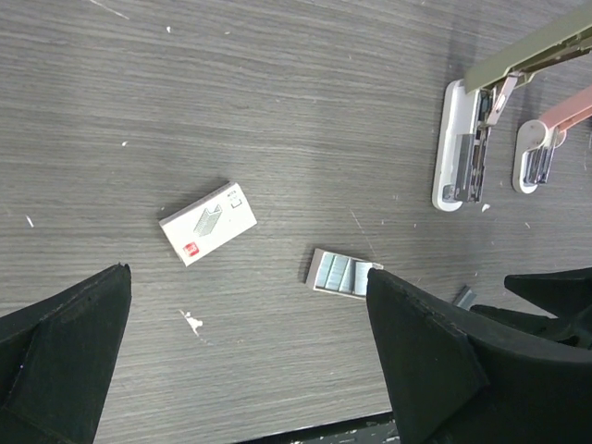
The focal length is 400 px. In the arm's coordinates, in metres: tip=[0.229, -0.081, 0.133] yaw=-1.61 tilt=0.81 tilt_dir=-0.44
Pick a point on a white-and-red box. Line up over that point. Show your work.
White-and-red box: at (217, 217)
Where the gripper would land: (184, 231)
Gap right in the picture ≈ 0.022 m
Gap up in the picture ≈ 0.007 m
Picture right, in the arm's axes = (cos(yaw), sin(yaw)) = (cos(-1.61), sin(-1.61)) = (-0.039, -0.999)
Picture up, in the arm's axes = (-sin(yaw), cos(yaw)) = (0.999, -0.039)
Move = gap right * picture right + gap up * picture up = 0.022 * (-0.039, -0.999) + 0.007 * (0.999, -0.039) = (0.006, -0.022) m
Goal = tip + move = (0.229, -0.081) + (0.006, -0.022) = (0.235, -0.103) m
Distance to move = sqrt(0.006^2 + (-0.022)^2) = 0.023 m
Lined up already (within 0.02 m)? 0.023 >= 0.02, so no
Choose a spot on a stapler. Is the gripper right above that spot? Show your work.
Stapler: at (541, 134)
Where the gripper would land: (184, 231)
Gap right in the picture ≈ 0.310 m
Gap up in the picture ≈ 0.067 m
Picture right, in the arm's axes = (cos(yaw), sin(yaw)) = (cos(-1.61), sin(-1.61)) = (-0.039, -0.999)
Picture up, in the arm's axes = (-sin(yaw), cos(yaw)) = (0.999, -0.039)
Move = gap right * picture right + gap up * picture up = 0.310 * (-0.039, -0.999) + 0.067 * (0.999, -0.039) = (0.055, -0.312) m
Goal = tip + move = (0.229, -0.081) + (0.055, -0.312) = (0.284, -0.393) m
Distance to move = sqrt(0.055^2 + (-0.312)^2) = 0.317 m
Lined up (within 0.02 m)? 0.317 >= 0.02, so no
